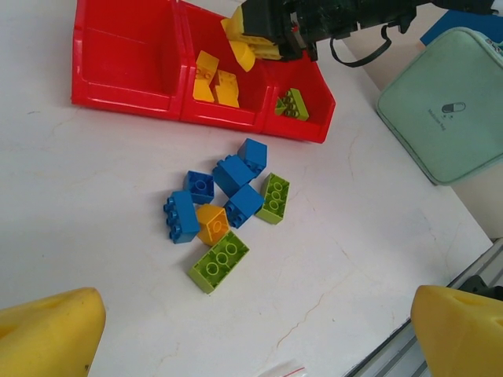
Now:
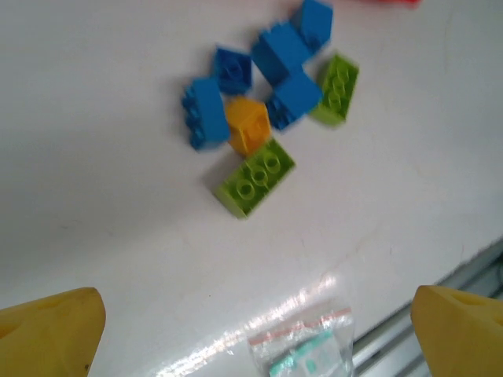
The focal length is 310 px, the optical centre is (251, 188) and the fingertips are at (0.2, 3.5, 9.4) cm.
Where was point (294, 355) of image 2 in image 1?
out of view
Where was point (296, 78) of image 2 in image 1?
[245, 190]
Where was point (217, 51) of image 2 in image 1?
[188, 173]
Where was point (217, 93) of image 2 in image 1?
[190, 200]
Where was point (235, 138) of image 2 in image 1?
[203, 232]
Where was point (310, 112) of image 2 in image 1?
[257, 214]
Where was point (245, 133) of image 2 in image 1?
[210, 228]
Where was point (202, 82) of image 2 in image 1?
[179, 193]
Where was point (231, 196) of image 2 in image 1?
[202, 274]
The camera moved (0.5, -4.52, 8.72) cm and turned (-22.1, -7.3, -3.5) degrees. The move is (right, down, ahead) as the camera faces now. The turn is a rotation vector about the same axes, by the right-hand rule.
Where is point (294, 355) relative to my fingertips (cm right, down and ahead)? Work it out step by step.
Same point in image 1: out of view, so can't triangulate
Depth ~ 24.4 cm
Right of the camera ~ 3.4 cm
Down from the camera ~ 13.3 cm
From the fingertips = (right, down, depth) - fingertips = (3.4, 13.3, 24.4) - (0.2, 3.5, 9.4) = (3.2, 9.8, 15.0) cm
Would the fingertips close on that exact spot? no
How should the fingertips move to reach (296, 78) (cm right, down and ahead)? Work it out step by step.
Same point in image 1: (245, 190)
Lens distortion: small, but there's too little parallax to triangulate reliably
Depth ~ 25.7 cm
Right of the camera = (x - centre x) * depth / focal length = (296 - 251) * 25.7 / 310 = 3.7 cm
Down from the camera = (y - centre y) * depth / focal length = (78 - 188) * 25.7 / 310 = -9.1 cm
From the fingertips = (right, down, depth) - fingertips = (3.7, -9.1, 25.7) - (0.2, 3.5, 9.4) = (3.5, -12.6, 16.3) cm
Would the fingertips close on that exact spot? no
